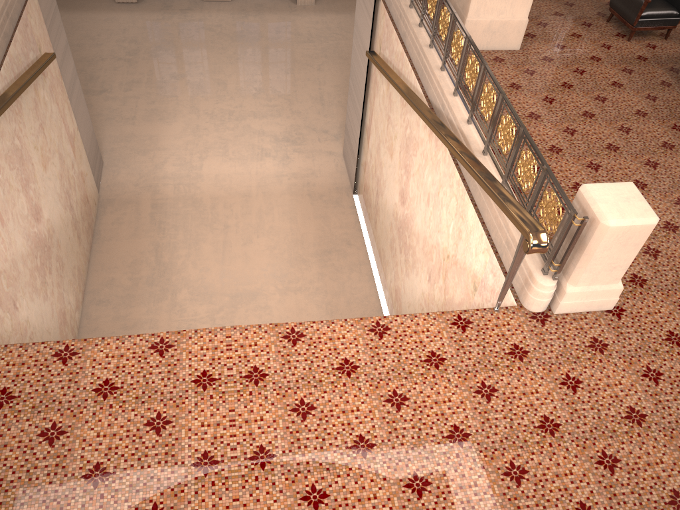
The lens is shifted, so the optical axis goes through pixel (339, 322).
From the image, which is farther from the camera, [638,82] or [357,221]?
[357,221]

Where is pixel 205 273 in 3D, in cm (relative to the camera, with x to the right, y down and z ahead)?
(-186, -68, 808)

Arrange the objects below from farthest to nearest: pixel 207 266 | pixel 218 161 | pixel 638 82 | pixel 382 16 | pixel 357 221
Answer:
1. pixel 218 161
2. pixel 357 221
3. pixel 207 266
4. pixel 382 16
5. pixel 638 82

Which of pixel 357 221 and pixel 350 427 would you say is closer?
pixel 350 427

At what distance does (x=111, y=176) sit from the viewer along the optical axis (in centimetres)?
922

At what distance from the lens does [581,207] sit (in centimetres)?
367

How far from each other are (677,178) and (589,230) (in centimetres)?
223

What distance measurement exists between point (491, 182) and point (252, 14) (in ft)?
36.9

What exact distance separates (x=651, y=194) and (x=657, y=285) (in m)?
1.12

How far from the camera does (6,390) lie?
133 inches

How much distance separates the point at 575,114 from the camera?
18.7 ft

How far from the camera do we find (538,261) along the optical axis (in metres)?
4.01

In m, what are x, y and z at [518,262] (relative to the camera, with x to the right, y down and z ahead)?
(1.11, -0.37, 3.64)

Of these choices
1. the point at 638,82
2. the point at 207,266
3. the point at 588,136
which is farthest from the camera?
the point at 207,266

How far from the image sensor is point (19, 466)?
311 centimetres

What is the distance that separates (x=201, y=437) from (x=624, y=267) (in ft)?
9.38

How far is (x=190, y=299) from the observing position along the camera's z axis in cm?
777

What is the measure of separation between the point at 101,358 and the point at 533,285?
2.82 m

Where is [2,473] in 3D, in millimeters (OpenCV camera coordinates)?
(-1776, 794, 3078)

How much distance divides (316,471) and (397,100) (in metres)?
4.89

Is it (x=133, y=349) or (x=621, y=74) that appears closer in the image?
(x=133, y=349)

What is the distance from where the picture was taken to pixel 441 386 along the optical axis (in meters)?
3.61

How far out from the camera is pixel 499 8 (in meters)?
6.10
